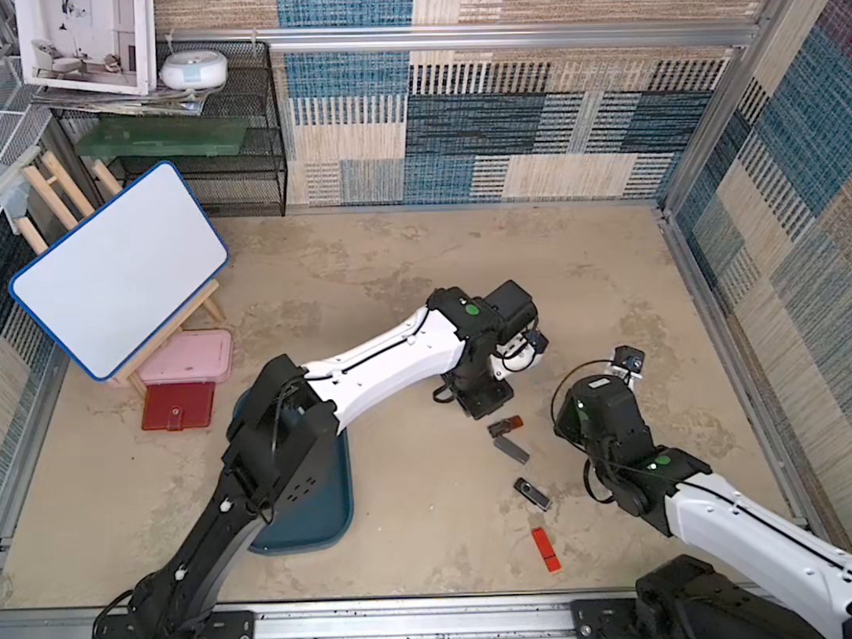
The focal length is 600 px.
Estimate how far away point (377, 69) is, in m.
1.032
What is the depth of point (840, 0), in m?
0.819
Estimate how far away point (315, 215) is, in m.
1.242
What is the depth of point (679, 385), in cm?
98.0
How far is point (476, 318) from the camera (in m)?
0.660
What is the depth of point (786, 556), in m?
0.494
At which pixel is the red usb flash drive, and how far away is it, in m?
(542, 544), 0.829 m
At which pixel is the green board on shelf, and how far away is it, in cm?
(108, 137), 101.1 cm
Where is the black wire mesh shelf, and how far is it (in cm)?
(253, 185), 121.8 cm
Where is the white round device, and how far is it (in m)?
(193, 69), 0.886 m
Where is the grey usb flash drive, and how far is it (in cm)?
(501, 442), 91.2 cm
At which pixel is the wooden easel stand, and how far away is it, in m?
(60, 209), 0.828 m
